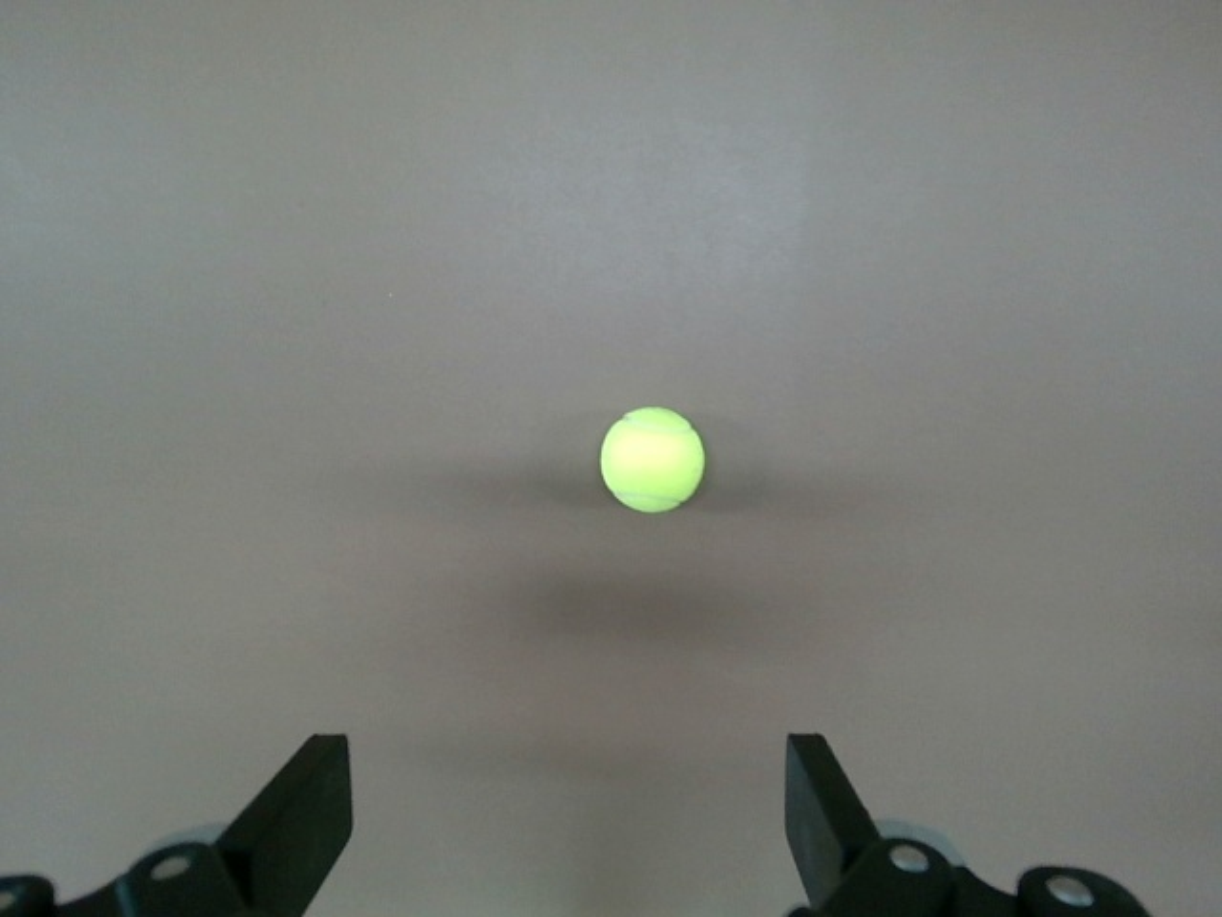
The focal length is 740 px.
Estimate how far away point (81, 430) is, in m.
0.527
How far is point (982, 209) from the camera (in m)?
0.460
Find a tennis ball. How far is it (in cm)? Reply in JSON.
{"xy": [653, 459], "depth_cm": 45.4}
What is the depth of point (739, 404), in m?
0.493
